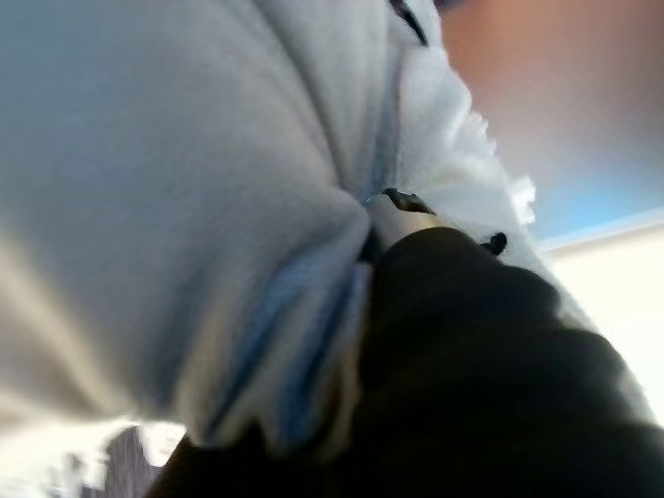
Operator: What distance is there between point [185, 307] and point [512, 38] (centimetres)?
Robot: 98.9cm
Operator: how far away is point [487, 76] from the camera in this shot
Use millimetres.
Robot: 795mm
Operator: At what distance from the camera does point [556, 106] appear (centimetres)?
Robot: 73.9cm
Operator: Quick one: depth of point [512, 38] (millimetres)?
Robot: 761mm
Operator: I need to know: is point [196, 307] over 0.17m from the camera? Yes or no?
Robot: no
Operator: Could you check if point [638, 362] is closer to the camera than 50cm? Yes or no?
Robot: no
